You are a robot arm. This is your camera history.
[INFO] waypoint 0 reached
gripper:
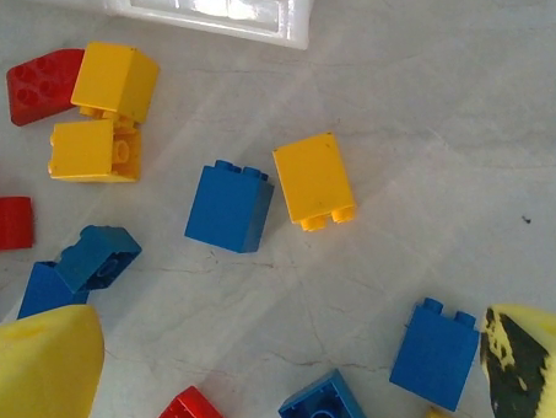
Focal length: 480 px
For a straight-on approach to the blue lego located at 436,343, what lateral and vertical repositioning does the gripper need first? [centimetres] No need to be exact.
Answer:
right by 7, down by 11
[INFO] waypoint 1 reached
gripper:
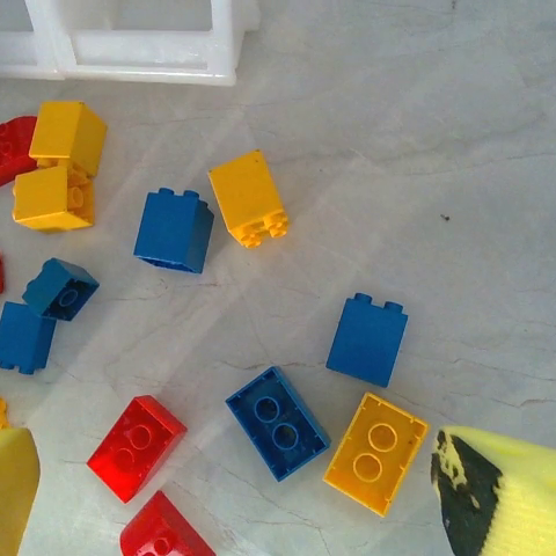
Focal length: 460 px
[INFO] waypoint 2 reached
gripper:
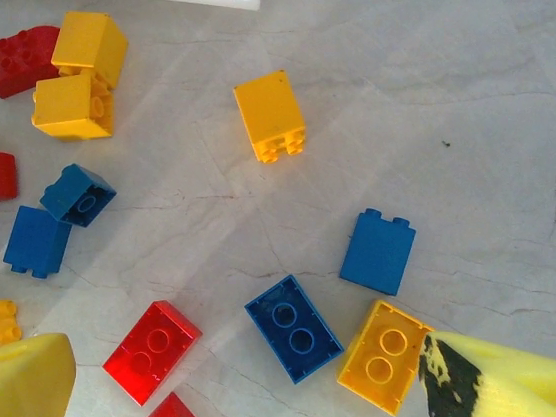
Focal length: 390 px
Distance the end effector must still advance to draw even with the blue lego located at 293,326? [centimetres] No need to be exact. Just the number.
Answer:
9
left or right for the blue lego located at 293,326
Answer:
right
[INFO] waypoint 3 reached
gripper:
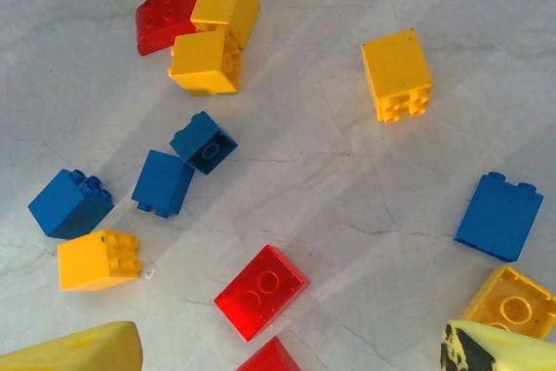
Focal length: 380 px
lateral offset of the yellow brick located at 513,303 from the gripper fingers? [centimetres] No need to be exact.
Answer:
right by 11
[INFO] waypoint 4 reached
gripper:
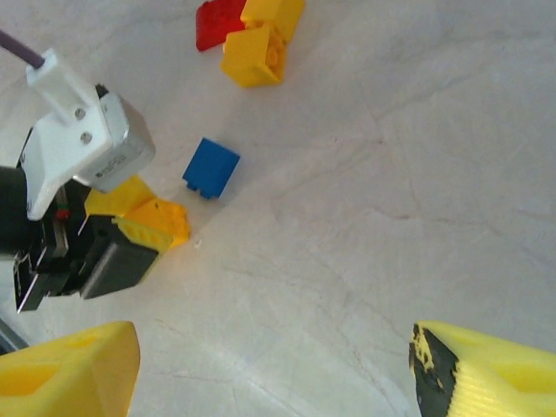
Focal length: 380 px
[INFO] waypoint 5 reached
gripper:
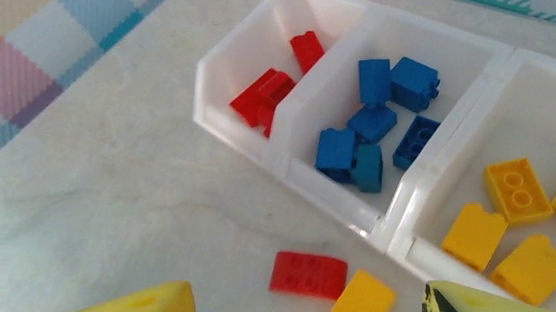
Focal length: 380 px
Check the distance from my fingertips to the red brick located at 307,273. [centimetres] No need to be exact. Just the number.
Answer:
21
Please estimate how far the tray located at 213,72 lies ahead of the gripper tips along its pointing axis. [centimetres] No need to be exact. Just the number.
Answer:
31
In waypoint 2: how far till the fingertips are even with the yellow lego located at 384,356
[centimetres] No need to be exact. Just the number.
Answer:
8
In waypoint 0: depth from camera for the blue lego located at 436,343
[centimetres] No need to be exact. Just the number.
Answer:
23
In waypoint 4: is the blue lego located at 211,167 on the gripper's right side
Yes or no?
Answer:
No.
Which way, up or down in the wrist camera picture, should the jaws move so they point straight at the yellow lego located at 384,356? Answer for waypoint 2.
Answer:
down
